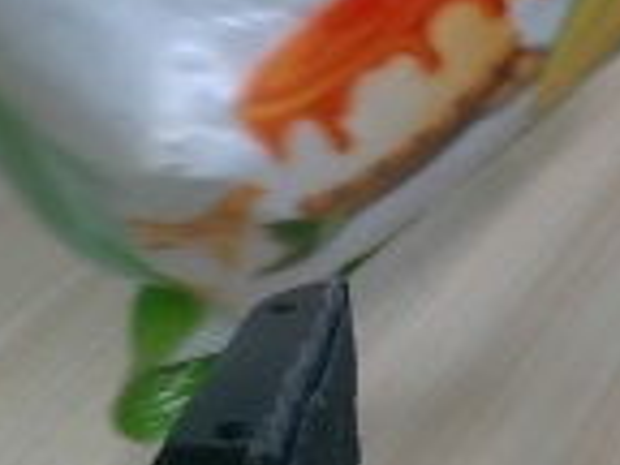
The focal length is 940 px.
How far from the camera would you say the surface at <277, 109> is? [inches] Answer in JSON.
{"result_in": 5.2}
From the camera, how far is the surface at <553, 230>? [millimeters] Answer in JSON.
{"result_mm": 235}
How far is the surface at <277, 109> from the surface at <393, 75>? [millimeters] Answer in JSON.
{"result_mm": 19}
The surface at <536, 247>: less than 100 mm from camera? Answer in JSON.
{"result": false}
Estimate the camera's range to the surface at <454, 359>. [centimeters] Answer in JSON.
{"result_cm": 21.1}
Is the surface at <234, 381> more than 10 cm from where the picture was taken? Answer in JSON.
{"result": false}
